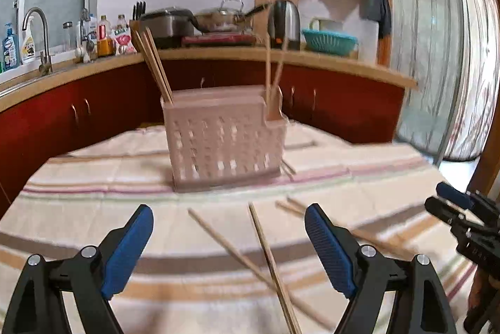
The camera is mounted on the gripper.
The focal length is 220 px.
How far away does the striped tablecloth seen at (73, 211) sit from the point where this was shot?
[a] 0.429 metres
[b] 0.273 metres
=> b
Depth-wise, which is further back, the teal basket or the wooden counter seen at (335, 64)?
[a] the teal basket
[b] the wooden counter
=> a
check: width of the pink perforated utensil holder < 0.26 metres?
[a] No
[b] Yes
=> b
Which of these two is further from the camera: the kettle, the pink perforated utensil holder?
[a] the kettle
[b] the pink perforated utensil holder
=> a
